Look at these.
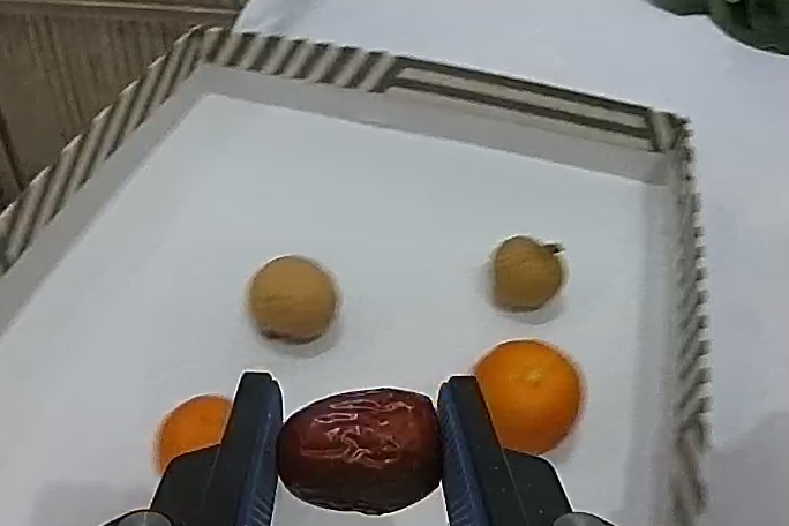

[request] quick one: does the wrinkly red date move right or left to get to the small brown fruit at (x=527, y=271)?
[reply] right
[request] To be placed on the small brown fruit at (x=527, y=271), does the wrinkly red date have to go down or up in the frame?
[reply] up
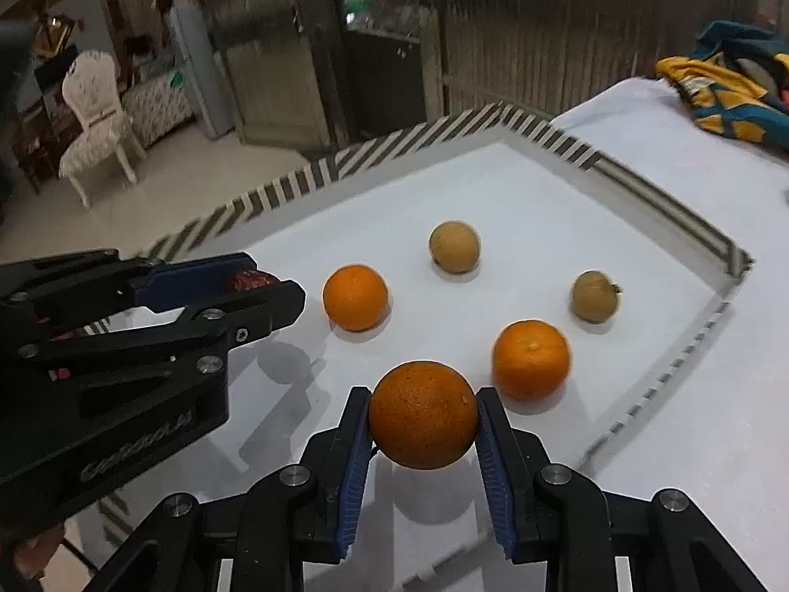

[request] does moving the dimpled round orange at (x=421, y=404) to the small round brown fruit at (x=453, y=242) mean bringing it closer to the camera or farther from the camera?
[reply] farther
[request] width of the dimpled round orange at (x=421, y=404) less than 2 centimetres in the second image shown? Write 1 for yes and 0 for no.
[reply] 0
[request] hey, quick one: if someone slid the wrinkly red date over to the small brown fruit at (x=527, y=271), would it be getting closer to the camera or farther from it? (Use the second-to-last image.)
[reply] farther
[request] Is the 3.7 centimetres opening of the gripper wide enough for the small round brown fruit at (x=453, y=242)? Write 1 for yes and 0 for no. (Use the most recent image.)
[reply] 1
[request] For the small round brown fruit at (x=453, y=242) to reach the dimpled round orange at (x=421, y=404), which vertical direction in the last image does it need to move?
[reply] down
